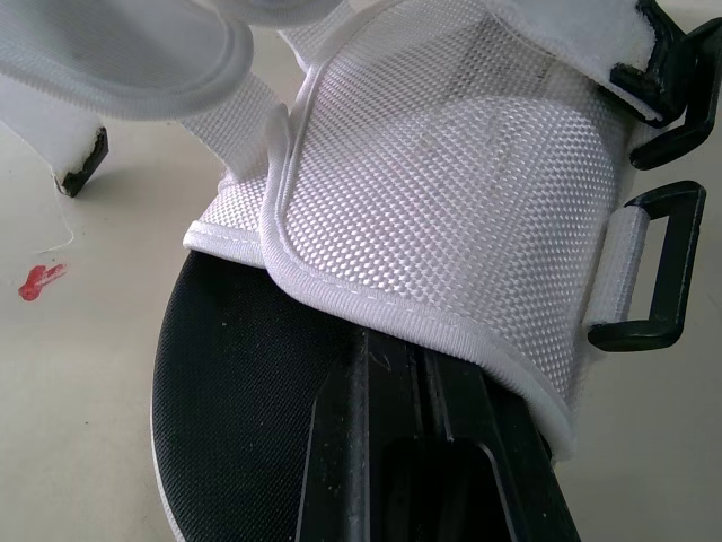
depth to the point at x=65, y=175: 15.6 centimeters
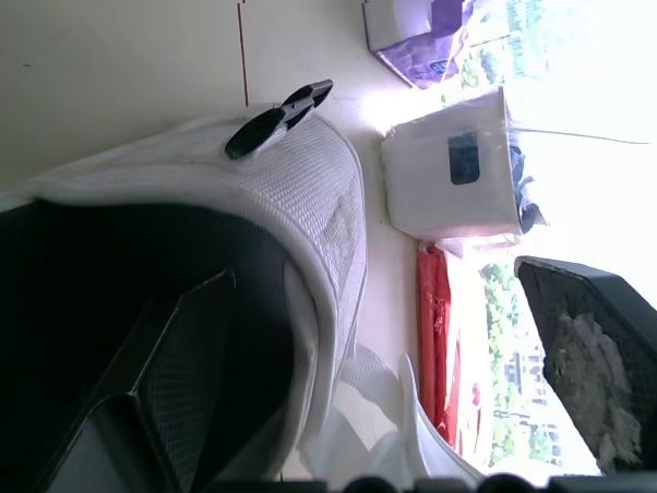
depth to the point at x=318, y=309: 9.1 centimeters
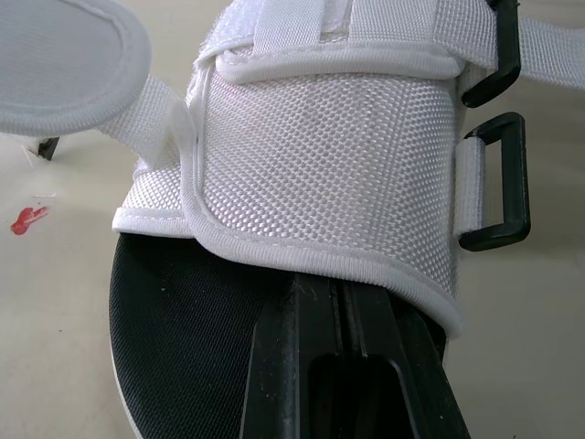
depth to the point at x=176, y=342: 8.9 centimeters
